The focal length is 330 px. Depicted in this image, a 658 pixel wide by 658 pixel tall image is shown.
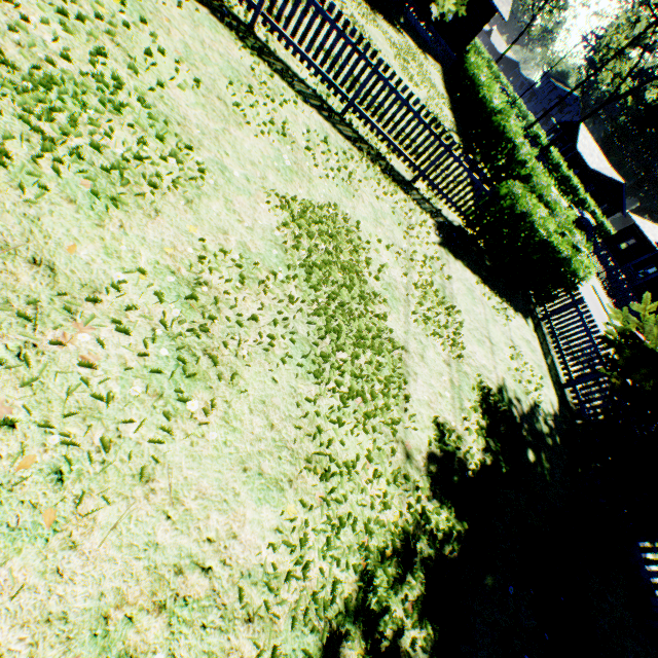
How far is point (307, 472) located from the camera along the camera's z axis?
3148mm

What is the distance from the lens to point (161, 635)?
6.77 feet

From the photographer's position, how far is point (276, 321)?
3.73 metres

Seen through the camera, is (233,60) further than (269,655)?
Yes

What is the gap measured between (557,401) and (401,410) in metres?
6.30

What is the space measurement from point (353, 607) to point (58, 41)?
650 cm

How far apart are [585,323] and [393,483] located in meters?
9.09

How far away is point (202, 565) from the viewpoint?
92.4 inches

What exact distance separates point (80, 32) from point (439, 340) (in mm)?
6516

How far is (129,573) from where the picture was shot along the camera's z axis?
2.10 metres

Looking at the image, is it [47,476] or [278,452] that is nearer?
[47,476]

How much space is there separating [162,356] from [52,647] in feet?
5.98

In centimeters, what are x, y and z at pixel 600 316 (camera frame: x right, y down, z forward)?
(1613, -76, 1952)

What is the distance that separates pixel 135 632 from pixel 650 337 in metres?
9.13

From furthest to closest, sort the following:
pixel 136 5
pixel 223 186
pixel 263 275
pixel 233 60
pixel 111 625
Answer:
pixel 233 60 → pixel 136 5 → pixel 223 186 → pixel 263 275 → pixel 111 625

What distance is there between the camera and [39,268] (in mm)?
2551

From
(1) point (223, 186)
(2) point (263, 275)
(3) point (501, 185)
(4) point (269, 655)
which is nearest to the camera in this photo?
(4) point (269, 655)

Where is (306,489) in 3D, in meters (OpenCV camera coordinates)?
(-0.21, 1.52, 3.10)

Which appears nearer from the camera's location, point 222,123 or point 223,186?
point 223,186

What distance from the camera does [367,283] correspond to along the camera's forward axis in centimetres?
526

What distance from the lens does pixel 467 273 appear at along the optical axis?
848 cm

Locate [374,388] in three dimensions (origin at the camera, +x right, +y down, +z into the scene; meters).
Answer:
(0.59, 0.76, 4.25)

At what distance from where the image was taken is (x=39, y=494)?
201 cm
